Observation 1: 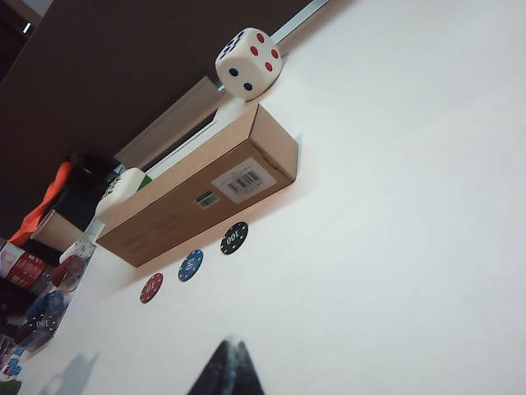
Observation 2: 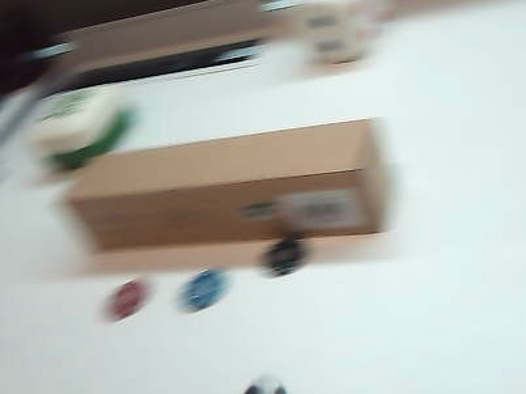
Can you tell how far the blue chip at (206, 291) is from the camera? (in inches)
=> 19.0
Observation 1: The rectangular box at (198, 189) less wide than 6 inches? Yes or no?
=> Yes
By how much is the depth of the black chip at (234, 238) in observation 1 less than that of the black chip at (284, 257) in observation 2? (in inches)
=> 3.9
